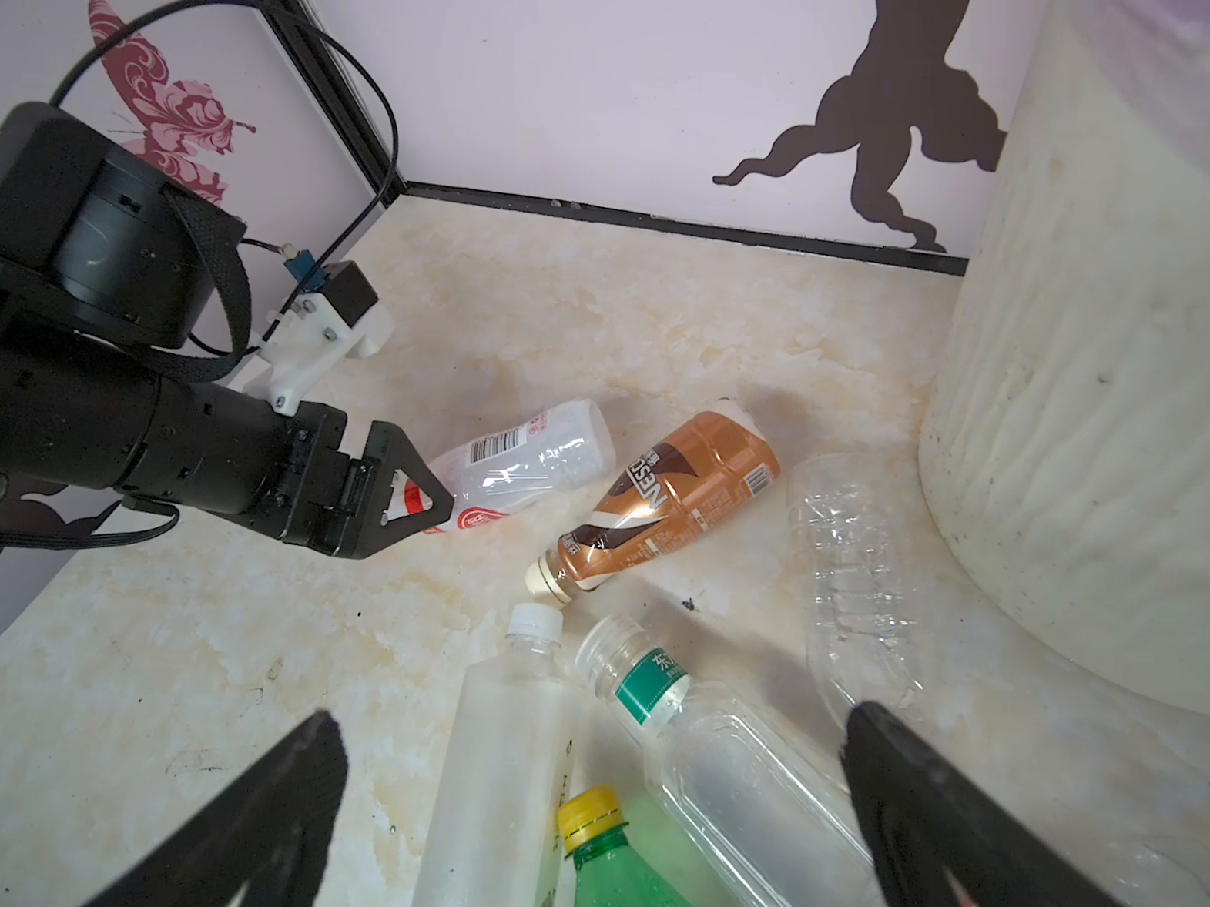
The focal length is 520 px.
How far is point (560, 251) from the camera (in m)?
0.520
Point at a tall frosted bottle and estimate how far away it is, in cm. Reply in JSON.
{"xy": [487, 871], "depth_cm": 22.5}
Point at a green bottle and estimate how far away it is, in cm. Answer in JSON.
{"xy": [626, 893], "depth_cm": 21.8}
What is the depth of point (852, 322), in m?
0.385
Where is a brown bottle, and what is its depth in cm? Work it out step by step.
Position in the image: (714, 463)
Edges: (534, 596), (758, 431)
Apparent size = √((758 - 534)² + (596 - 431)²) = 278 px
True size ≈ 16.0 cm
Distance from the camera = focal length × true size / apparent size = 520 × 16.0 / 278 = 29.9 cm
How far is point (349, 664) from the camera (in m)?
0.355
